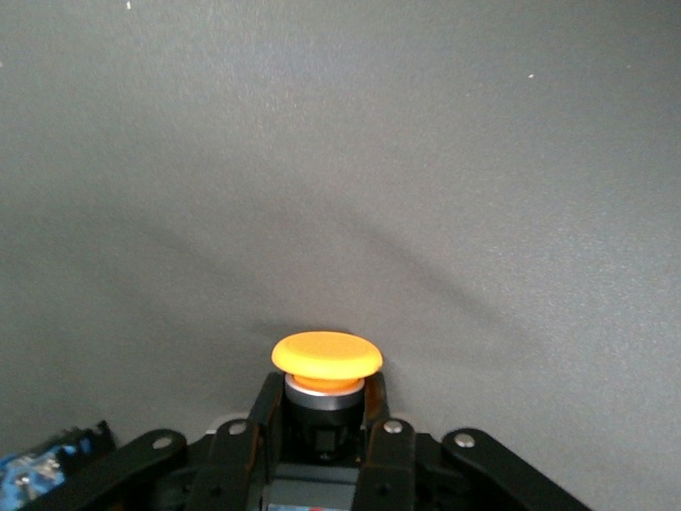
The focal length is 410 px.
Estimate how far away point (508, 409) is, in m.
0.168
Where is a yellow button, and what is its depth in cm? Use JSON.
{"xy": [325, 361], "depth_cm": 14.0}
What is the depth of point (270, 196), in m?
0.168
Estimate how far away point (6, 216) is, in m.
0.171
